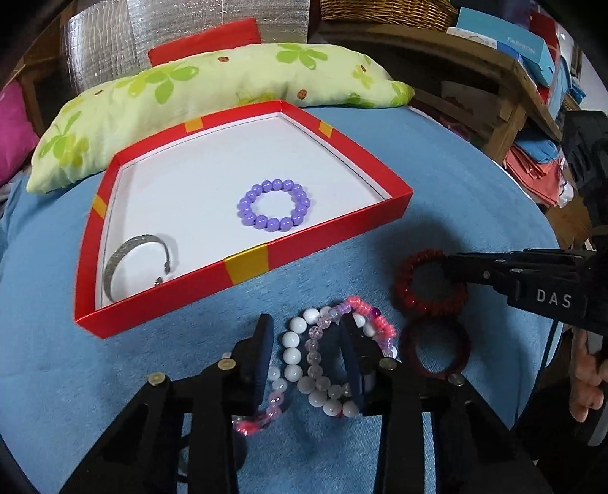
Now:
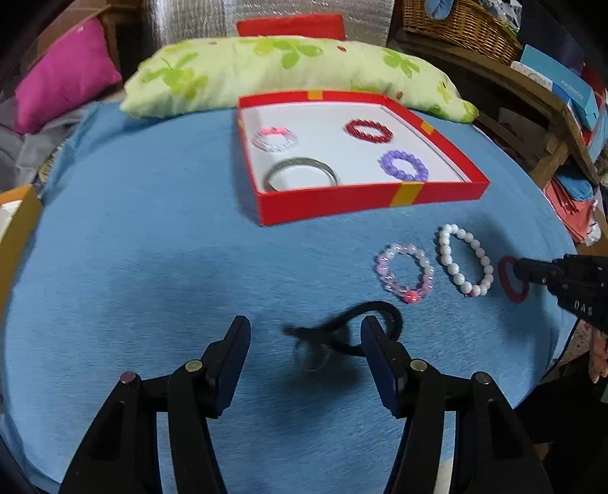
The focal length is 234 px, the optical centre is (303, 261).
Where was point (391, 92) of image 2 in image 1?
[290, 93]
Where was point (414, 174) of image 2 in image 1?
[286, 212]
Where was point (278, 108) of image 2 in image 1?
[155, 153]
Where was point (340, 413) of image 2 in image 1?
out of view
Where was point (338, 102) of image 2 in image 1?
[223, 124]
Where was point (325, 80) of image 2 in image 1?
[207, 102]
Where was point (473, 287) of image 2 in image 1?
hidden
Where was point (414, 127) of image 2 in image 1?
[313, 131]
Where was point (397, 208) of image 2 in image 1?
[249, 282]
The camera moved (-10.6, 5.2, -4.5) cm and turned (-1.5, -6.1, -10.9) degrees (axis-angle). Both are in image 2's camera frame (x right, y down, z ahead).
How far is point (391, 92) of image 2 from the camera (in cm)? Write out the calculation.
In image 1: (290, 93)
Lens distortion: too large to triangulate
Depth by eye ≈ 34.3 cm
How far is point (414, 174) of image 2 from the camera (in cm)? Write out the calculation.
In image 1: (286, 212)
Lens distortion: too large to triangulate
Depth by eye ≈ 22.5 cm
